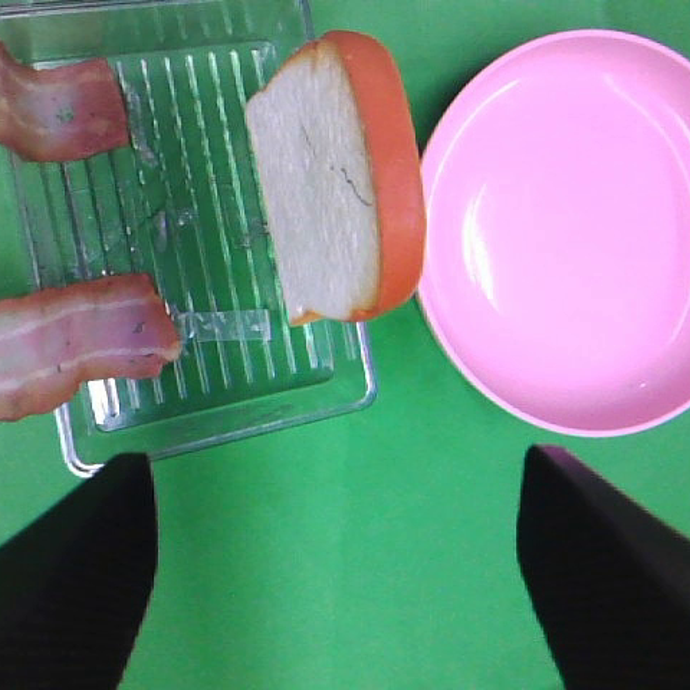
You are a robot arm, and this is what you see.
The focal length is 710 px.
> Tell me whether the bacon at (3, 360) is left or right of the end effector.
left
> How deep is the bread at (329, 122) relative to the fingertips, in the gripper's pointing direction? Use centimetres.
15.5
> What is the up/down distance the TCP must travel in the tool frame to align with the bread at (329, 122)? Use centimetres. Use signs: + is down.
-4.7
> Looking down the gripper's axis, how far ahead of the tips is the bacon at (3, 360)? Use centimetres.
14.0
